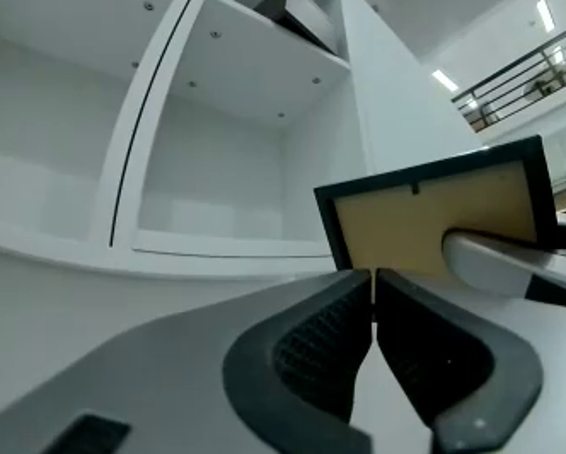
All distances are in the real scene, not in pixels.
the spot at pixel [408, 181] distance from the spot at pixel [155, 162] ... 0.466 m
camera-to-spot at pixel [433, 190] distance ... 0.120 m
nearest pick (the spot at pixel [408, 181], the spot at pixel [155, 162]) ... The spot at pixel [408, 181]
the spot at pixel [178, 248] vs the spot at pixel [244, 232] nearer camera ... The spot at pixel [178, 248]
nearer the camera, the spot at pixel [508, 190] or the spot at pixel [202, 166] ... The spot at pixel [508, 190]
